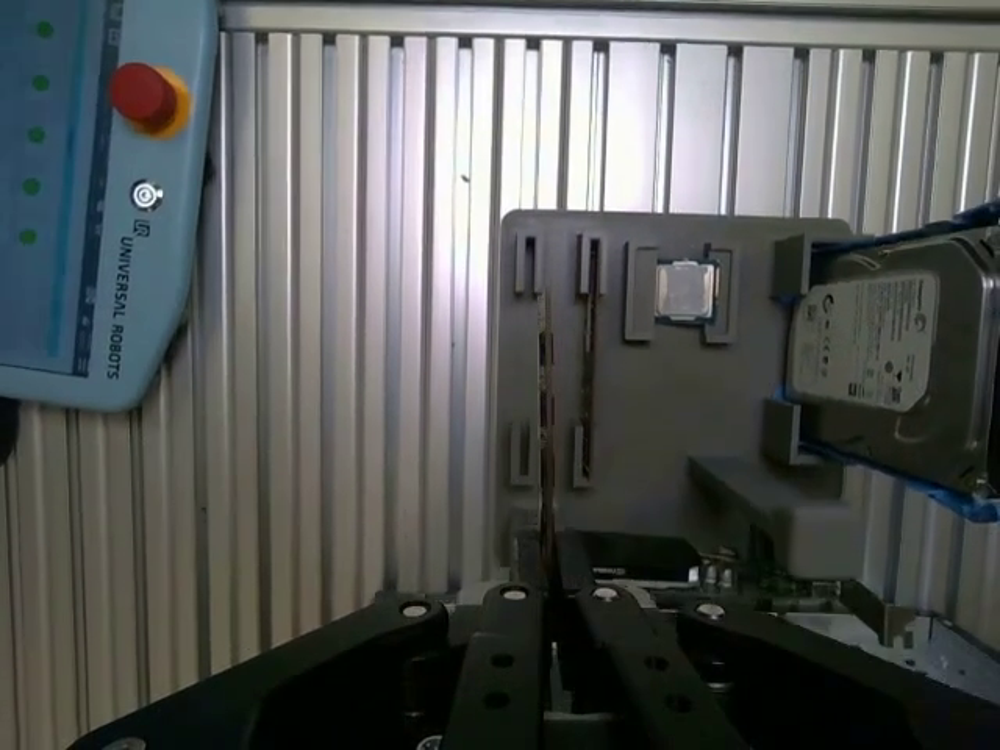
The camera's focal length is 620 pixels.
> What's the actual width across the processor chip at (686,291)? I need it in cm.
3.3 centimeters
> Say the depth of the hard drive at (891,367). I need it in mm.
266 millimeters
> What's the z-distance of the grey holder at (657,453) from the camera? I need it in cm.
37.0 centimeters
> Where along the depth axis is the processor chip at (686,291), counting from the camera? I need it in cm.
35.3 centimeters
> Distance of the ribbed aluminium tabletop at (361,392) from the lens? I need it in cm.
37.5 centimeters
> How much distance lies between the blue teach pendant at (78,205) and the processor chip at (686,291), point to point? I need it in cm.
34.2 centimeters
